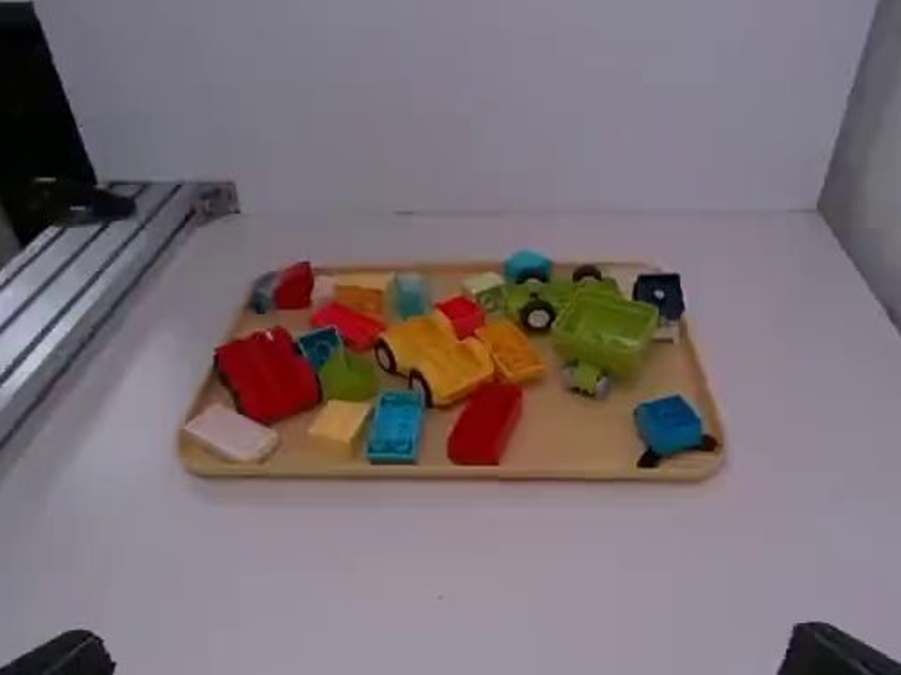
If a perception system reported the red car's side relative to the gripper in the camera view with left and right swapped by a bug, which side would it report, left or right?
right
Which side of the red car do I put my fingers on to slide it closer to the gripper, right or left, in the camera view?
left
